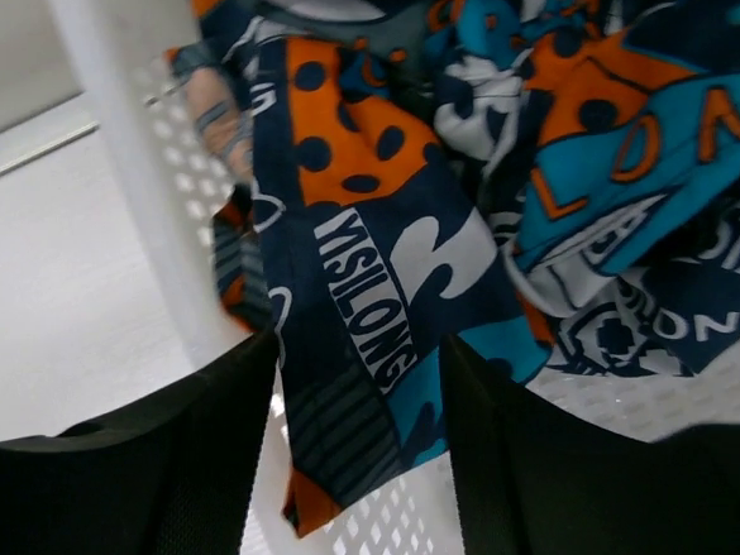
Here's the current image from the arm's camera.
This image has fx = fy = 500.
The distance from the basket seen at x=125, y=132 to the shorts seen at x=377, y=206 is 8.8 centimetres.
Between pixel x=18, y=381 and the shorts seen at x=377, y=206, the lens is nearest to the shorts seen at x=377, y=206.
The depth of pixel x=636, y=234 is 15.2 centimetres.
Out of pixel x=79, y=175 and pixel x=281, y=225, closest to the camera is pixel x=281, y=225.
